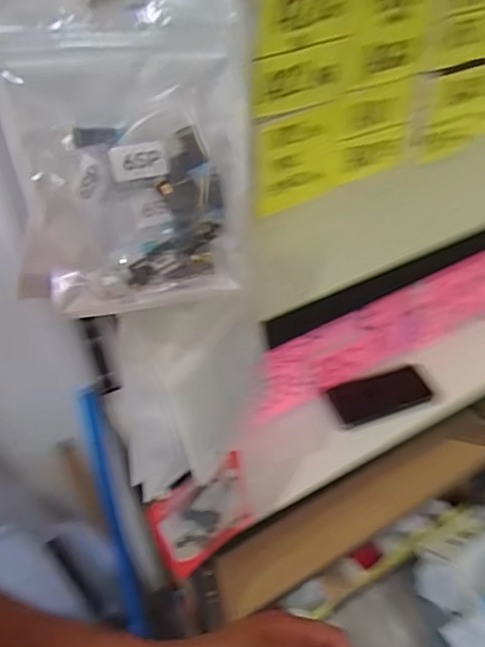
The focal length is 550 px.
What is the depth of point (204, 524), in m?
0.558
